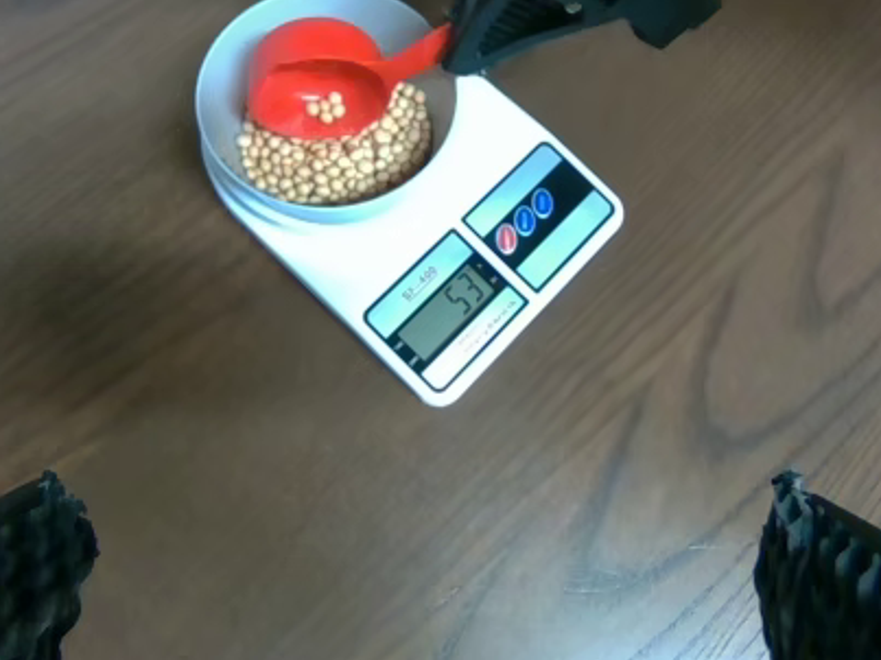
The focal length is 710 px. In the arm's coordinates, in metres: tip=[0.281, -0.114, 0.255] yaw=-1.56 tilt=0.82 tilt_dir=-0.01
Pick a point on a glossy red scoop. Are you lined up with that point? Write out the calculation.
Glossy red scoop: pixel (315, 60)
Going straight down, the gripper lands at: (413, 544)
Error right in the picture ≈ -0.046 m
Error up in the picture ≈ 0.191 m
Picture right, in the arm's axes = (cos(yaw), sin(yaw)) = (cos(-1.56), sin(-1.56)) = (0.011, -1.000)
Picture up, in the arm's axes = (-sin(yaw), cos(yaw)) = (1.000, 0.011)
Move = error right · picture right + error up · picture up = -0.046 · (0.011, -1.000) + 0.191 · (1.000, 0.011) = (0.190, 0.048) m
Goal = tip + move = (0.281, -0.114) + (0.190, 0.048) = (0.471, -0.066) m
Distance to move = √(0.190² + 0.048²) = 0.196 m
Lined up (within 0.02 m)? 0.196 ≥ 0.02, so no
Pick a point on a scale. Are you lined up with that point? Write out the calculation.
Scale: pixel (440, 261)
Going straight down, the gripper lands at: (413, 544)
Error right in the picture ≈ 0.010 m
Error up in the picture ≈ 0.137 m
Picture right, in the arm's axes = (cos(yaw), sin(yaw)) = (cos(-1.56), sin(-1.56)) = (0.011, -1.000)
Picture up, in the arm's axes = (-sin(yaw), cos(yaw)) = (1.000, 0.011)
Move = error right · picture right + error up · picture up = 0.010 · (0.011, -1.000) + 0.137 · (1.000, 0.011) = (0.137, -0.008) m
Goal = tip + move = (0.281, -0.114) + (0.137, -0.008) = (0.418, -0.122) m
Distance to move = √(0.137² + (-0.008)²) = 0.137 m
Lined up (within 0.02 m)? 0.137 ≥ 0.02, so no
